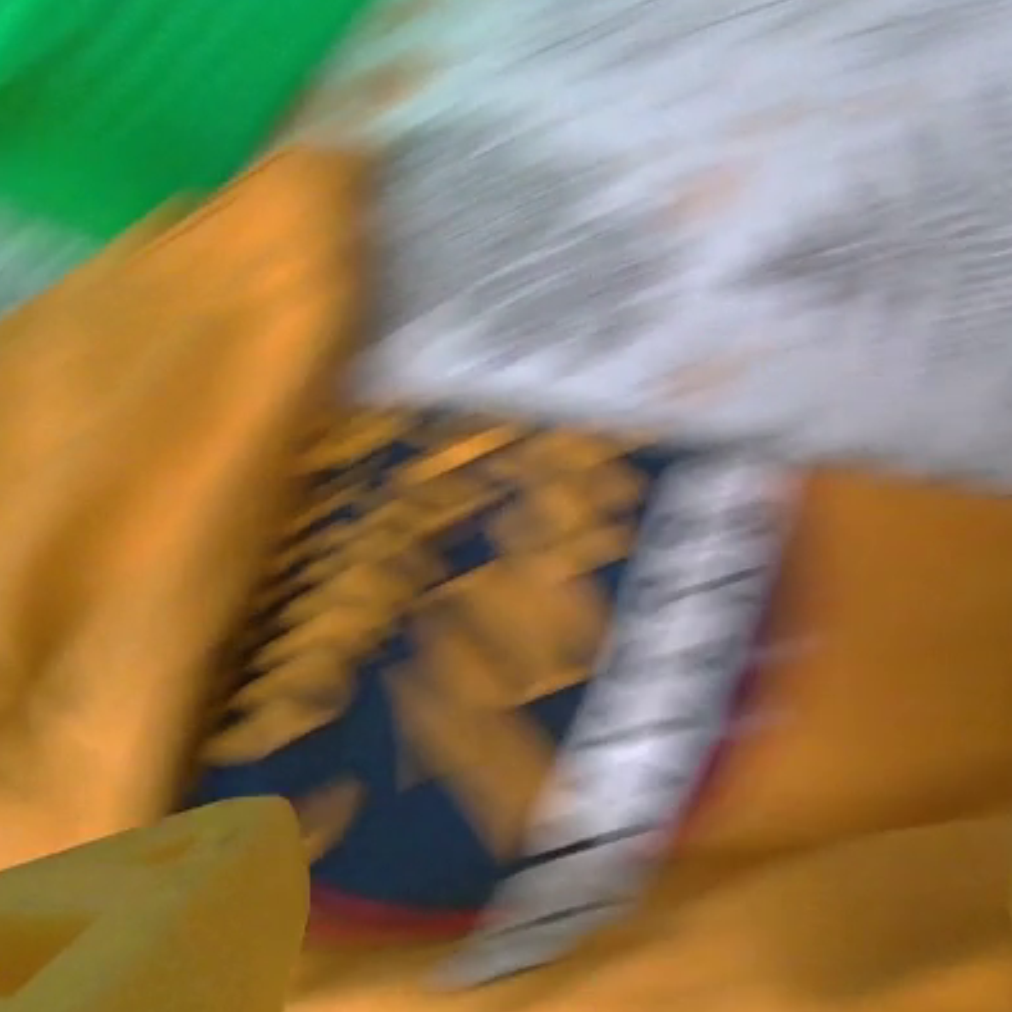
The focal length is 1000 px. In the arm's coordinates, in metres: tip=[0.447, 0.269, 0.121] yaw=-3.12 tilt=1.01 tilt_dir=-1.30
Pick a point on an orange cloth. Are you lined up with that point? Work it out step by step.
Orange cloth: pixel (32, 575)
Where the gripper would land if lowered straight down: (843, 920)
Offset right in the image ≈ -0.181 m
Offset up in the image ≈ 0.082 m
Image right, in the arm's axes = (cos(yaw), sin(yaw)) = (cos(-3.12), sin(-3.12)) = (-1.000, -0.022)
Image up, in the arm's axes = (-sin(yaw), cos(yaw)) = (0.022, -1.000)
Move = offset right × image right + offset up × image up = -0.181 × (-1.000, -0.022) + 0.082 × (0.022, -1.000) = (0.183, -0.078) m
New position = tip + move = (0.447, 0.269) + (0.183, -0.078) = (0.630, 0.191) m
Distance to move = √(0.183² + (-0.078)²) = 0.199 m
Lined up (within 0.02 m)? 0.199 ≥ 0.02, so no
